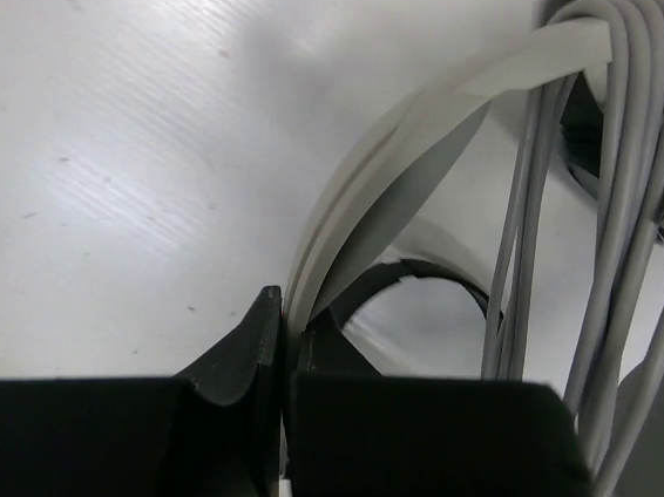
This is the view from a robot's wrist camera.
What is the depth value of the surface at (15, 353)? 28.2 centimetres.
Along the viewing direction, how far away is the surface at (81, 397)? 3.3 centimetres.
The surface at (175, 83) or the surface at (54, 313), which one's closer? The surface at (175, 83).
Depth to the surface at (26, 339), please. 27.9 centimetres.
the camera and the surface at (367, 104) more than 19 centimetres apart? Yes.
